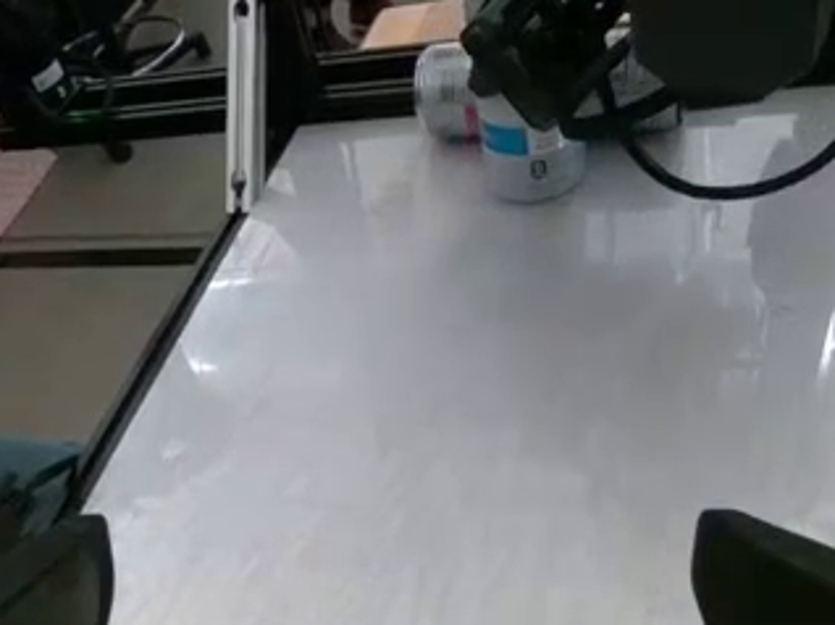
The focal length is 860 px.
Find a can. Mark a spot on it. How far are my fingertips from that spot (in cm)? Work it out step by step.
Where the fingertips would meet: at (406, 569), depth ≈ 10.9 cm
Can: at (531, 158), depth ≈ 47.8 cm
Ahead = object depth - fingertip depth = 47.8 - 10.9 = 36.9 cm
Right of the fingertips ≈ 10.6 cm
Down from the fingertips ≈ -16.7 cm
Straight-line distance = √(ahead² + right² + down²) = √(36.9² + 10.6² + (-16.7)²) = 41.9 cm
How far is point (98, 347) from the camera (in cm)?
179.8
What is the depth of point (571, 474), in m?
0.36
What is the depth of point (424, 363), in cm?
42.8
